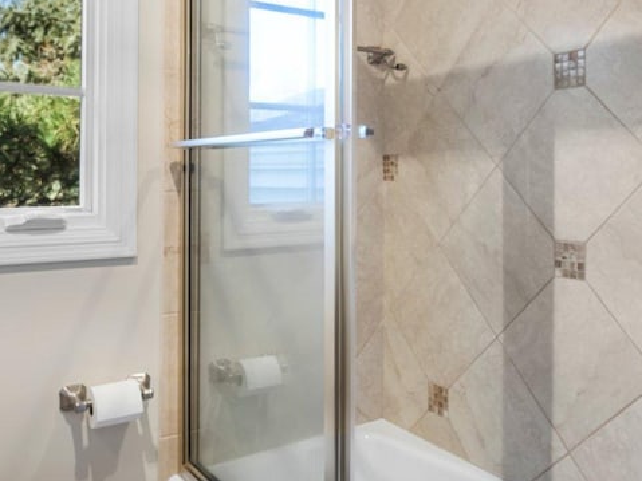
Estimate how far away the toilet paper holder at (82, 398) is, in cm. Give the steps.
Edges: (58, 401), (152, 387)
Actual size ≈ 24.3 cm
Apparent size = sqrt((152 - 58)^2 + (401 - 387)^2) = 95 px
Focal length ≈ 690 px
Distance = focal length * actual size / apparent size = 690 * 24.3 / 95 = 176.5 cm
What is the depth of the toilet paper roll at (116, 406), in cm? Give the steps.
Edges: (90, 404), (144, 404)
Actual size ≈ 14.0 cm
Apparent size = 144 - 90 = 54 px
Distance = focal length * actual size / apparent size = 690 * 14.0 / 54 = 178.9 cm
